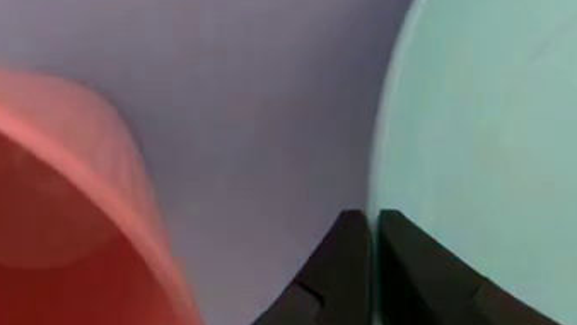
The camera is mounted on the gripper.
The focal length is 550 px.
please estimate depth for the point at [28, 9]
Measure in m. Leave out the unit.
0.151
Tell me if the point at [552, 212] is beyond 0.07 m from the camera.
yes
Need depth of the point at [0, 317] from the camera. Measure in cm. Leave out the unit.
14.7
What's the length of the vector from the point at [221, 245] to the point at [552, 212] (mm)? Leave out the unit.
101
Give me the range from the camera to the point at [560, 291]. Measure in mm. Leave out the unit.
154
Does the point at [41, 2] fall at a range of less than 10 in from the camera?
yes
